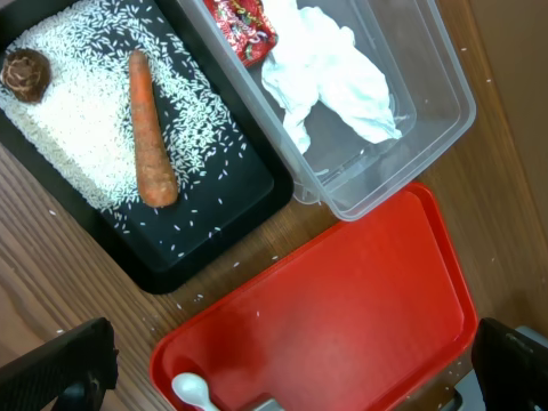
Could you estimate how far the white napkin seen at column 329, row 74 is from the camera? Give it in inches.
14.8 in
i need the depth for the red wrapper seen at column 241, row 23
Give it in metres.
0.352 m
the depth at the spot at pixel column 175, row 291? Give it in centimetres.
41.6 cm
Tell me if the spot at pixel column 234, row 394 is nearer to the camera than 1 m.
yes
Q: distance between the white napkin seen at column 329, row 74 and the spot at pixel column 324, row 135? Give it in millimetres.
70 mm
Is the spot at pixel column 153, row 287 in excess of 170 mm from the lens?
yes
